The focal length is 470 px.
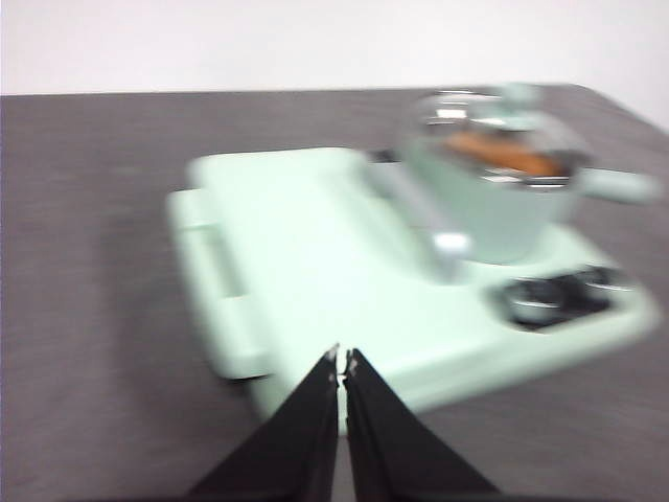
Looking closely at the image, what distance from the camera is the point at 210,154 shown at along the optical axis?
59.9cm

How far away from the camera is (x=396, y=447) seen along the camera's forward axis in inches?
3.02

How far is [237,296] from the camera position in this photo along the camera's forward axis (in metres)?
0.329

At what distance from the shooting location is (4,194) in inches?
19.08

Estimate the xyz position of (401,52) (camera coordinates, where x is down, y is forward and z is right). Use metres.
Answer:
(-0.341, 0.817, 0.102)

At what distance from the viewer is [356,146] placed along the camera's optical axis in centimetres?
66.6

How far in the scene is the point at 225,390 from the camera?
14.24 inches

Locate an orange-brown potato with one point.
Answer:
(502, 154)

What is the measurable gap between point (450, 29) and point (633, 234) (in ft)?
1.517

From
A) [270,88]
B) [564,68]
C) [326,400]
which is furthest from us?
[564,68]

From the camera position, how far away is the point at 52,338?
37.1 centimetres

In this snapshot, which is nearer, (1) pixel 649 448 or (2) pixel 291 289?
(2) pixel 291 289

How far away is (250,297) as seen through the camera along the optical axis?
321mm

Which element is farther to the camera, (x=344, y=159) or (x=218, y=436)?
(x=344, y=159)

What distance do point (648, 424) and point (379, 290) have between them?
0.258 m

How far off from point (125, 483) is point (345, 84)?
68.3cm

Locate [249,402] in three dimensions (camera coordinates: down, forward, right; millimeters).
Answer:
(114, 358, -70)

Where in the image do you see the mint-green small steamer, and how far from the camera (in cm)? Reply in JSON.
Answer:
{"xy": [492, 204], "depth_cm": 39.2}

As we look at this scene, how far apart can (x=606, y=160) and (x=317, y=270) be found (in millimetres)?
623
